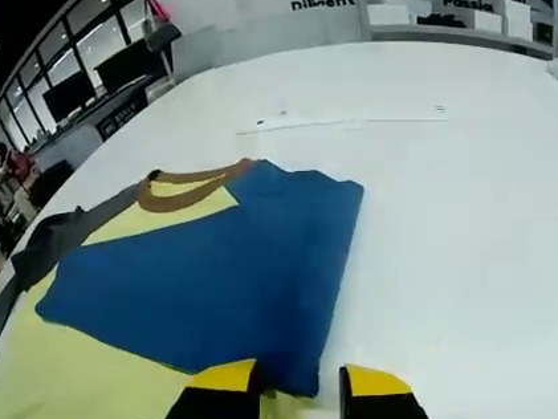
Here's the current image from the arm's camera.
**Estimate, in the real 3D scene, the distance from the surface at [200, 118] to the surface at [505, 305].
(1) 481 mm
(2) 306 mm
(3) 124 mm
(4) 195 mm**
(1) 481 mm

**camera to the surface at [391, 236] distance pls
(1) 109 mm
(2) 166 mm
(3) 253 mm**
(2) 166 mm

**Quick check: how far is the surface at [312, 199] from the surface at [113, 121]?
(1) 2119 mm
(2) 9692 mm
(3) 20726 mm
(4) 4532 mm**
(1) 2119 mm

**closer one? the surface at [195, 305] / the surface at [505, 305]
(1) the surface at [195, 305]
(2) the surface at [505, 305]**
(2) the surface at [505, 305]

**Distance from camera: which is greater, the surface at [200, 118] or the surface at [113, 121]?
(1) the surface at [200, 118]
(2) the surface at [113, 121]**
(2) the surface at [113, 121]

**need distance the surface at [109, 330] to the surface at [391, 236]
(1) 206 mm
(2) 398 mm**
(1) 206 mm

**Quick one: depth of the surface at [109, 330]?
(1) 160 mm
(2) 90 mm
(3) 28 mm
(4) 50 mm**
(1) 160 mm

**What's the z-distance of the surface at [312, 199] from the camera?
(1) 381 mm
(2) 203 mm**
(2) 203 mm

